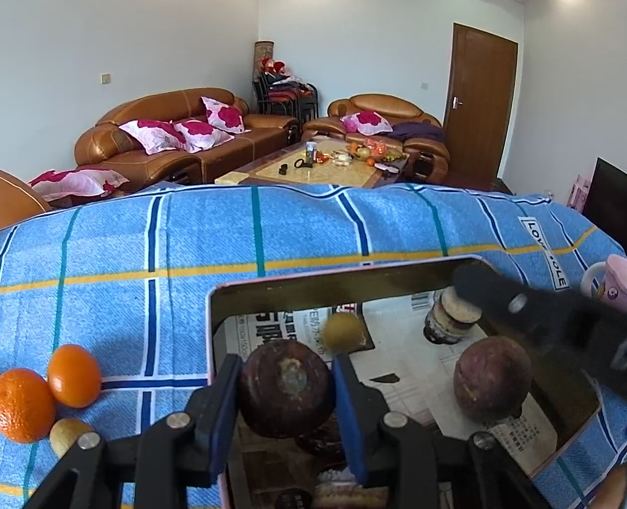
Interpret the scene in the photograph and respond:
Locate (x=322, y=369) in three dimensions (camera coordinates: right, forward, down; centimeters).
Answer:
(0.4, 10.5, 4.1)

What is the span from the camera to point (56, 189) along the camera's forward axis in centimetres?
86.7

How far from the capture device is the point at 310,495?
0.105 meters

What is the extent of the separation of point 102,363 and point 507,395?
237mm

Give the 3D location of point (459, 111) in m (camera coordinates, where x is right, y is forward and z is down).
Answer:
(1.896, 3.281, -1.864)

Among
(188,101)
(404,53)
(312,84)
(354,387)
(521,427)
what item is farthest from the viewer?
(312,84)

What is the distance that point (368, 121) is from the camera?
9.786 ft

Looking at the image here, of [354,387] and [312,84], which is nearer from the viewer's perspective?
[354,387]

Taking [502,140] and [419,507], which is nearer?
[419,507]

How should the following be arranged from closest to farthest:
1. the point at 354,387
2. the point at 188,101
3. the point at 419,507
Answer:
the point at 419,507 < the point at 354,387 < the point at 188,101

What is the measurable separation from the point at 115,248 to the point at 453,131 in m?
4.130

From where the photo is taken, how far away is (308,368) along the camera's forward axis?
4.01 inches

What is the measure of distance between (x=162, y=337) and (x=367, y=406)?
0.149 m

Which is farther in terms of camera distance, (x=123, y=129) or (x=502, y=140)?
(x=502, y=140)

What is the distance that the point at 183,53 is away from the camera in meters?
2.391

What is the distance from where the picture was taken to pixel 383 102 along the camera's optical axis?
3230 mm

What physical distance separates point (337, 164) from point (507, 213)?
4.669 feet

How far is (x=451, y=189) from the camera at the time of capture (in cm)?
29.1

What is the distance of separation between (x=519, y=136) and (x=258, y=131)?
122.99 inches

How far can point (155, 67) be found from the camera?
214.0 cm

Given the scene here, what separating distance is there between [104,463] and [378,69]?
417.1 cm

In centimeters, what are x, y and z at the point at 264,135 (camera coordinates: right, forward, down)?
(-42.3, 261.5, -109.8)

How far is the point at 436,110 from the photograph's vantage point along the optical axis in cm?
335.8
